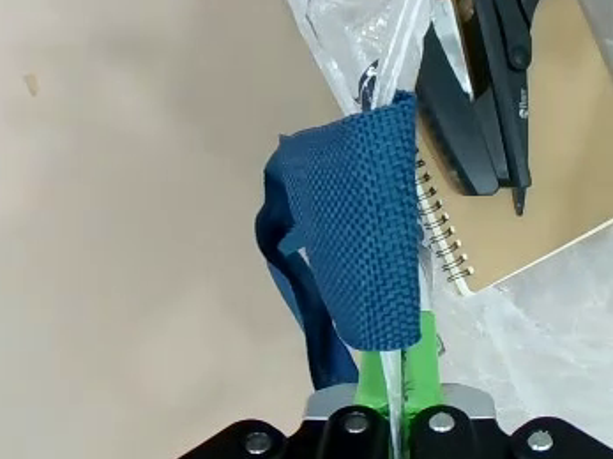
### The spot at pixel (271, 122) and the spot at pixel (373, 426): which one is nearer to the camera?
the spot at pixel (373, 426)

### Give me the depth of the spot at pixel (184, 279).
about 14.9 in

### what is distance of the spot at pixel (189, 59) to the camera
about 13.7 in

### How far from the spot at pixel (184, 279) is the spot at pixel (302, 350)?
about 3.4 in

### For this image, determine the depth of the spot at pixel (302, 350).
about 15.7 in

